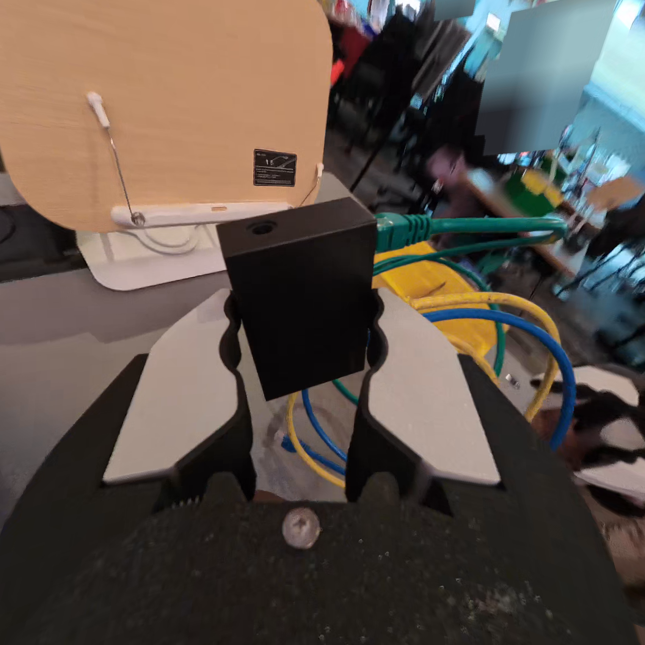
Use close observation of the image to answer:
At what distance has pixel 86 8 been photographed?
0.20 m

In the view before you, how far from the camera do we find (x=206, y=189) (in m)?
0.32

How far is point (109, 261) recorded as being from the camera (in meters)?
0.37

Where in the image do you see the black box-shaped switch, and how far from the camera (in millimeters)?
(298,298), 111 millimeters

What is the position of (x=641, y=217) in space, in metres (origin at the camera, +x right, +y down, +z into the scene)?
(2.756, -0.926, 2.787)

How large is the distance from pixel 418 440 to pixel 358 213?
2.93 inches

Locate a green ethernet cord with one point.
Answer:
(466, 225)

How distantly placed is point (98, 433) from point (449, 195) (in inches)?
94.65

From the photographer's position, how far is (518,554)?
52 millimetres

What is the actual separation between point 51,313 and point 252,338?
32.3cm

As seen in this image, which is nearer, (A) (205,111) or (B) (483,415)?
(B) (483,415)

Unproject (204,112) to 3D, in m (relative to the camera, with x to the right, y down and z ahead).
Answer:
(-0.117, -0.208, 0.289)

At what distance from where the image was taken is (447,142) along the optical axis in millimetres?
2037

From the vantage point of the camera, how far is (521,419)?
0.07 metres

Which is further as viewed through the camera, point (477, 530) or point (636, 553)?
point (636, 553)

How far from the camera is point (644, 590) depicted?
32.2 centimetres

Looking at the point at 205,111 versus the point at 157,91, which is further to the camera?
the point at 205,111

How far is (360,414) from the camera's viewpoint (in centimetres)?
7.6

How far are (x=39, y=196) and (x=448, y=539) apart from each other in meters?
0.32
